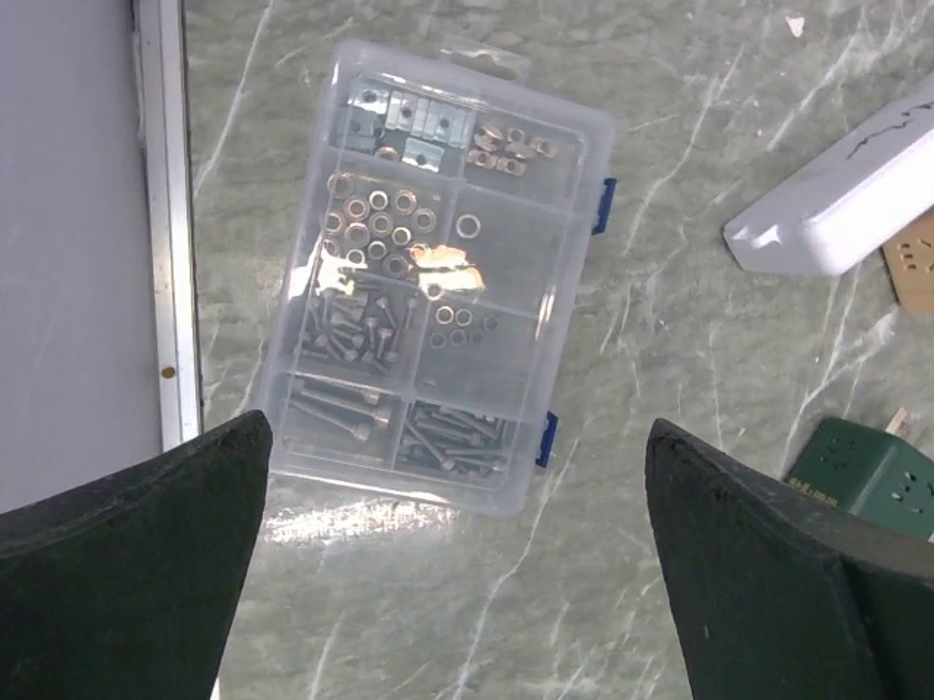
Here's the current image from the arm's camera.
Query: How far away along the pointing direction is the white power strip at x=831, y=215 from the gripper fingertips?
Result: 146 millimeters.
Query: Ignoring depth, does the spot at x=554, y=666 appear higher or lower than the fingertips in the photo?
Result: Lower.
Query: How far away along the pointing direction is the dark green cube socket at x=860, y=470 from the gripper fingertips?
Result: 83 millimeters.
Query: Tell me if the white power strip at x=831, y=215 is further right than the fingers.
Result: Yes.
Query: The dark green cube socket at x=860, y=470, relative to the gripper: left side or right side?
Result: Right.
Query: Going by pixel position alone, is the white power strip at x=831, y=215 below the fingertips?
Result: No.
